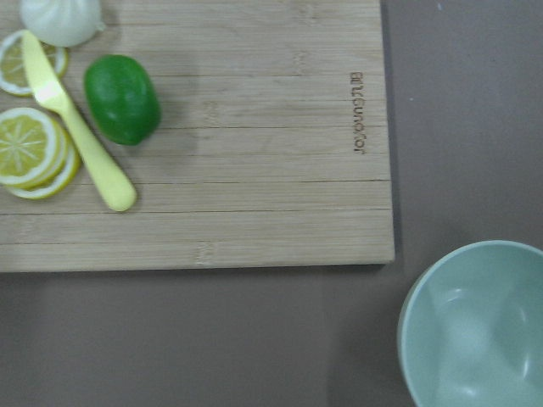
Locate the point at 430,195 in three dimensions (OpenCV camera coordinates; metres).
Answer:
(0.130, -0.009, 0.324)

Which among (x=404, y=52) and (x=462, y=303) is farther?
(x=404, y=52)

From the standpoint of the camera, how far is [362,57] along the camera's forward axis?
330mm

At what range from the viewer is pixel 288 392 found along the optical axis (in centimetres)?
29.2

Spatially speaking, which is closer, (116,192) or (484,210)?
(116,192)

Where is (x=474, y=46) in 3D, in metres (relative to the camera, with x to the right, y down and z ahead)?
(0.181, -0.142, 0.350)

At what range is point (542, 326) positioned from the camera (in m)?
0.30

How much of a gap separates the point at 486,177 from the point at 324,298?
0.556 feet

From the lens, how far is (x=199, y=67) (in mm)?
326

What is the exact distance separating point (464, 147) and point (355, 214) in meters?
0.12

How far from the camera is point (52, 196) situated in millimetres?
301

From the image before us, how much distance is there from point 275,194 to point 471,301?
0.17 meters

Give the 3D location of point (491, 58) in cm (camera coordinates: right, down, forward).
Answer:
(19.5, -13.0, 34.9)

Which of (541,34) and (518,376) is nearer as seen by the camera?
(518,376)

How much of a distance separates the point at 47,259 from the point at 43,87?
0.439 feet

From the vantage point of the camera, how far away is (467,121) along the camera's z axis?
1.106ft

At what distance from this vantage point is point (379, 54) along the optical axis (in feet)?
1.08

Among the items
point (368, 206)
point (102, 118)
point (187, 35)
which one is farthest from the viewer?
point (187, 35)

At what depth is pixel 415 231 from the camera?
1.046 ft

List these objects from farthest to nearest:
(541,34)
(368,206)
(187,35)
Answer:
1. (541,34)
2. (187,35)
3. (368,206)

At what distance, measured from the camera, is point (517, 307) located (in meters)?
0.30

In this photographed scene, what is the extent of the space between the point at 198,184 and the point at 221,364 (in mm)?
137

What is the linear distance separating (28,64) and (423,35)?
0.33m
